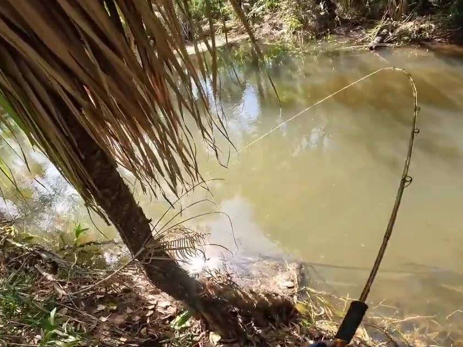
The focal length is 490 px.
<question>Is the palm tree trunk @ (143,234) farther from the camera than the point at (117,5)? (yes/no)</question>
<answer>yes</answer>
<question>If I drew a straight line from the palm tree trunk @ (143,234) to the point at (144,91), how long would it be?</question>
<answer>approximately 76.6cm</answer>
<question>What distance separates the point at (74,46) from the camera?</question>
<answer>approximately 138.2cm</answer>
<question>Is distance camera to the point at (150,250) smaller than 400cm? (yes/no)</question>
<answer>yes</answer>
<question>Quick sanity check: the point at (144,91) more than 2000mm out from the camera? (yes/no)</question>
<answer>no</answer>
